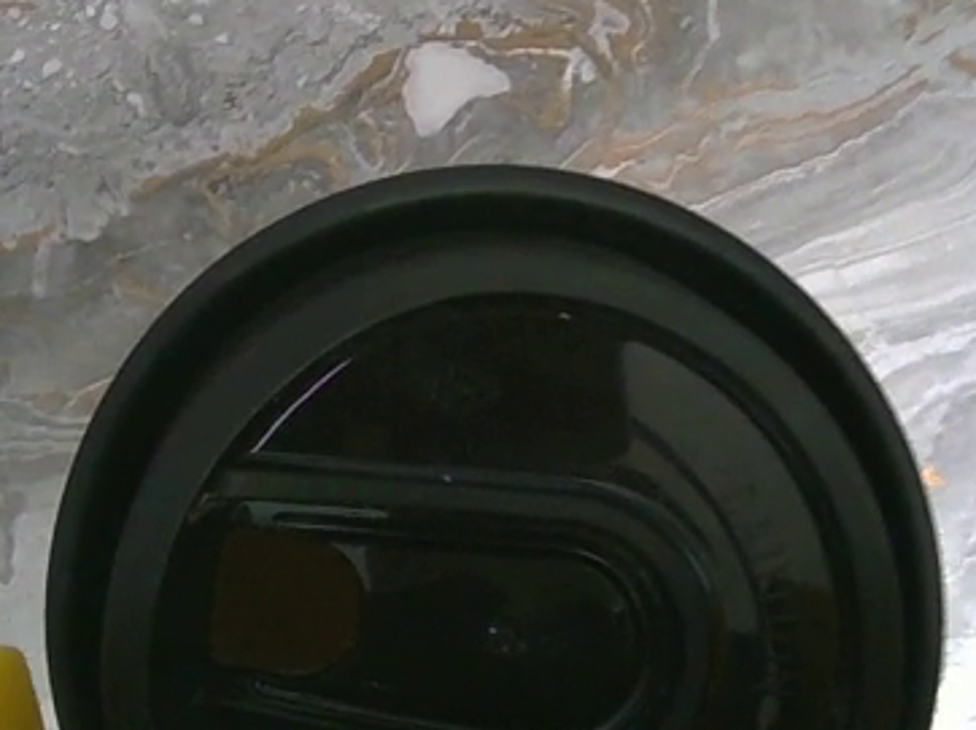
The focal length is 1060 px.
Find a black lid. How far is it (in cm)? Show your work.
Position in the image: (494, 577)
Edges: (52, 560), (934, 560)
Apparent size = 934 - 52 = 882 px
Actual size ≈ 8.1 cm
Distance = focal length · actual size / apparent size = 1060 · 8.1 / 882 = 9.7 cm
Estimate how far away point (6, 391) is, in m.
0.216
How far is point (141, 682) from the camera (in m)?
0.090
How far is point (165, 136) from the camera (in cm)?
21.9
